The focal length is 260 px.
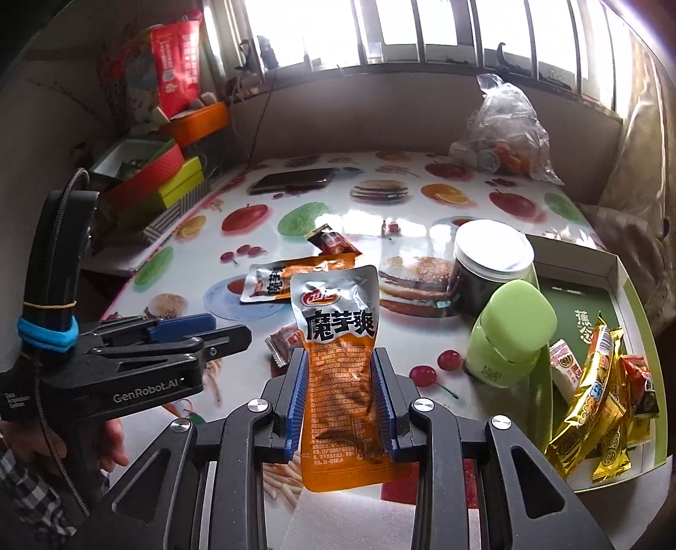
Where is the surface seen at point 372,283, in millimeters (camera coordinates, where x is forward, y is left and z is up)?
(146, -20, 3)

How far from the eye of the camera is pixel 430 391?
168mm

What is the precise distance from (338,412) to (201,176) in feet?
2.072

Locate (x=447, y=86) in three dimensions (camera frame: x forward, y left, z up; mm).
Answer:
(411, -246, 450)

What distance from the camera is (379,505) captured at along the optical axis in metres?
0.115

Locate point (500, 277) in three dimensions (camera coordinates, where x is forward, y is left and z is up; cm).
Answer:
(16.0, -11.7, 0.8)

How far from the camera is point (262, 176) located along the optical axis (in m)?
0.542

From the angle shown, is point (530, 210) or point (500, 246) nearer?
point (500, 246)

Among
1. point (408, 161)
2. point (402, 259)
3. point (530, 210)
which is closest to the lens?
point (402, 259)

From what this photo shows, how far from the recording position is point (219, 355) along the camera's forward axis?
146 mm

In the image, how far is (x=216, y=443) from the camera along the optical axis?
0.062 metres

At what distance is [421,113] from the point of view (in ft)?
1.558

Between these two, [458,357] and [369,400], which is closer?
[369,400]

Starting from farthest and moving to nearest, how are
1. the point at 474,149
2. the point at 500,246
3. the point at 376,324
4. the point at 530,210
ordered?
1. the point at 474,149
2. the point at 530,210
3. the point at 500,246
4. the point at 376,324

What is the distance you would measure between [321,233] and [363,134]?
0.414m

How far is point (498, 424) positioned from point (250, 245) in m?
0.339

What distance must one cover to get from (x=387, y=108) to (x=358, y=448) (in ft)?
2.089

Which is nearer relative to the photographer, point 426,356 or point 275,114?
point 426,356

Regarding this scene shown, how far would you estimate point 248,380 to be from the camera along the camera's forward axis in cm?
19.8

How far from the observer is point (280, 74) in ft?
1.632

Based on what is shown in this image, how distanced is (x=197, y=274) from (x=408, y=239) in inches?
10.76

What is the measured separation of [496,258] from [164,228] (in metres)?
0.575

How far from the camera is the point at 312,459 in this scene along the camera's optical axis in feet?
0.296
